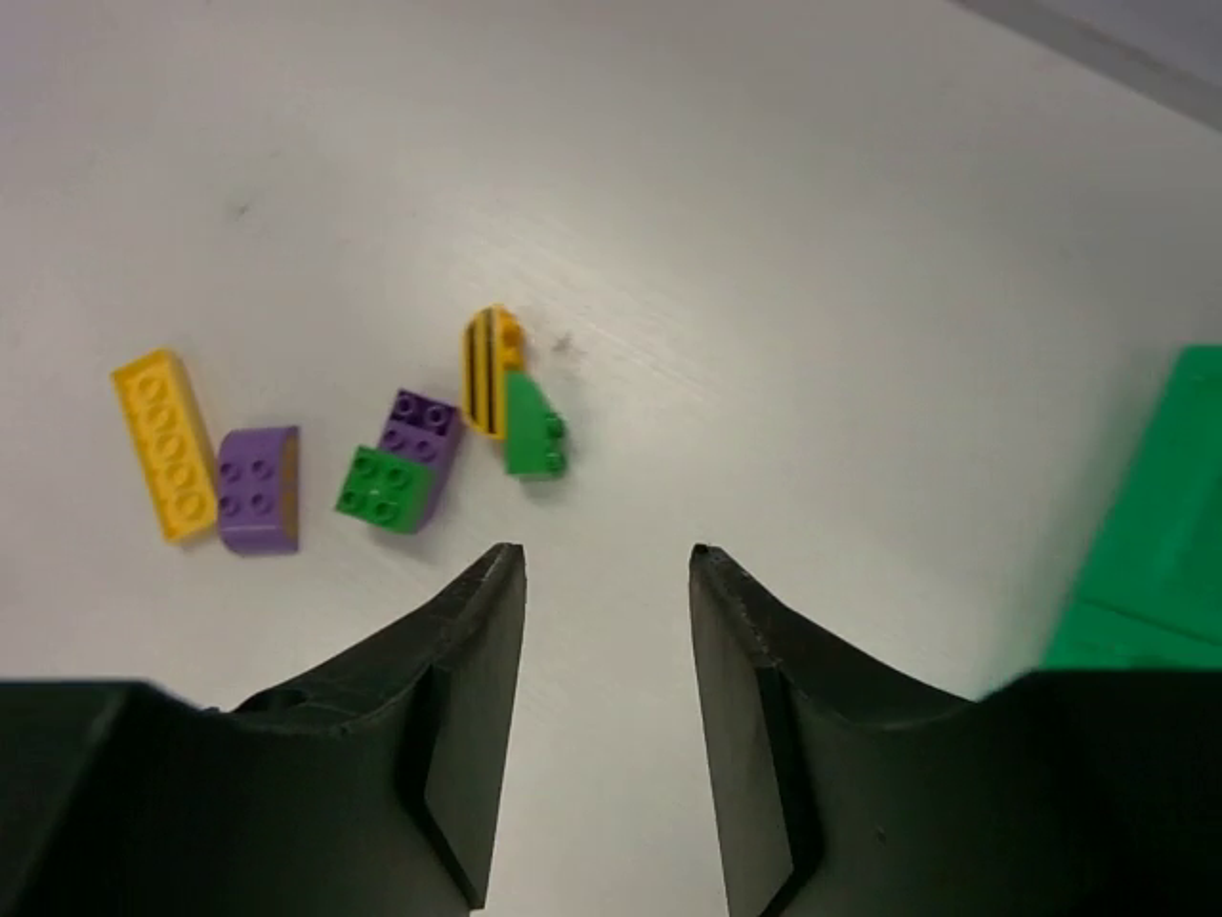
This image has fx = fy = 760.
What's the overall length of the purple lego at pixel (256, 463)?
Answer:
Roughly 5.9 cm.
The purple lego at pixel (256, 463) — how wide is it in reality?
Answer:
Roughly 3.4 cm.
